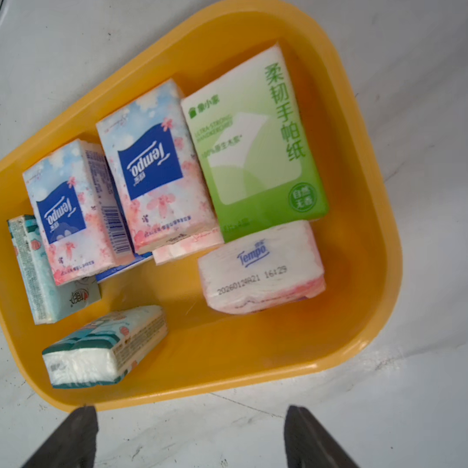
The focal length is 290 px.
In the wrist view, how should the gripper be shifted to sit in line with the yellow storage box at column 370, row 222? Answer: 7.7 centimeters right and 4.4 centimeters up
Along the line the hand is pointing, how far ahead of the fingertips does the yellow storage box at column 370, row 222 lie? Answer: 5.8 centimeters
